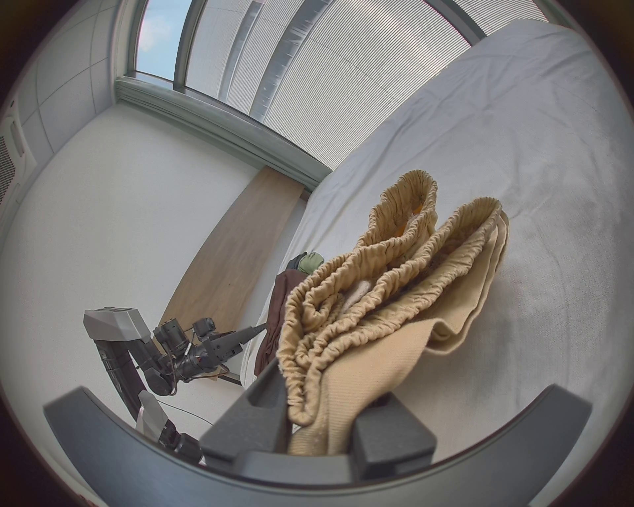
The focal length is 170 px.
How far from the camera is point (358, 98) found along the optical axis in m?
0.820

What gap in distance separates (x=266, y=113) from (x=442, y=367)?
1594mm

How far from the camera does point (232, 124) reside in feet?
3.296

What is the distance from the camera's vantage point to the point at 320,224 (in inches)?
30.52

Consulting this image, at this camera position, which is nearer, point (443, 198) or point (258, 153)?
point (443, 198)

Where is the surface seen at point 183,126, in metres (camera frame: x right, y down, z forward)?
(-1.150, -1.102, 1.027)

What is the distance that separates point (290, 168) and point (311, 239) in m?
0.809

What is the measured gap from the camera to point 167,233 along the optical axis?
84.4cm

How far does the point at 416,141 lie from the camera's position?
0.405m

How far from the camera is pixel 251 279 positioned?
0.975 meters

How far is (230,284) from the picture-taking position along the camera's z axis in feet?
2.977

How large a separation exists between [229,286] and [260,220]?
48.7 cm

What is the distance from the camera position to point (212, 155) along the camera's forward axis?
1167mm

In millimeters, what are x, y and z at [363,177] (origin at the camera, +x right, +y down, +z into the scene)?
(179, -289, 609)

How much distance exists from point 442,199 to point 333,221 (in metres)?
0.434

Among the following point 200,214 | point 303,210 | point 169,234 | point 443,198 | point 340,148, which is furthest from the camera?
point 303,210

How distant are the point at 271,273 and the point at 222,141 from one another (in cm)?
116.0

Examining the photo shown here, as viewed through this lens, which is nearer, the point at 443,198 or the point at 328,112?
the point at 443,198

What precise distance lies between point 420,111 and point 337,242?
1.948ft

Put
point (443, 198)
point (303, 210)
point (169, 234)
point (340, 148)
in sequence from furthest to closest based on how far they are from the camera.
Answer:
point (303, 210), point (340, 148), point (169, 234), point (443, 198)

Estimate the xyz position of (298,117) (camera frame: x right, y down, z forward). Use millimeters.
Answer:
(-129, -978, 1032)

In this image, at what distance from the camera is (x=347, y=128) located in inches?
39.51

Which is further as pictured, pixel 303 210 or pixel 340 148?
pixel 303 210
